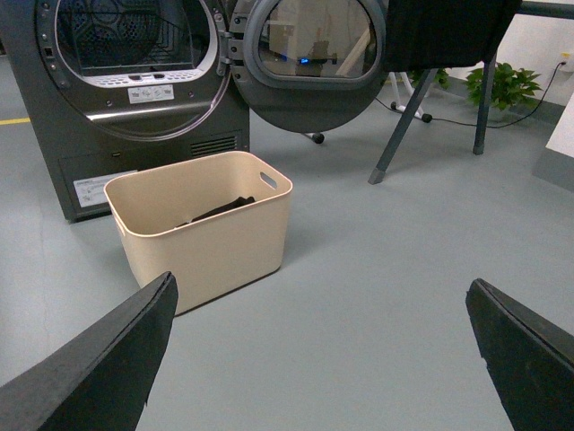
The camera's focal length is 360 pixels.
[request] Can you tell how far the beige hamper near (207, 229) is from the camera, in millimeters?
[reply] It's about 699 mm away.
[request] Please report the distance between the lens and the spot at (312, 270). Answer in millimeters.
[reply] The camera is 938 mm from the spot at (312, 270).
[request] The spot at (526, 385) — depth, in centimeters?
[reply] 7.9 cm.
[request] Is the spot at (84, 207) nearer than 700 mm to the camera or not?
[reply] nope
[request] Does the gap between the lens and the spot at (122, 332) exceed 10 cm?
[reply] nope
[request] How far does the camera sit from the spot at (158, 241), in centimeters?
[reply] About 65.9 cm.
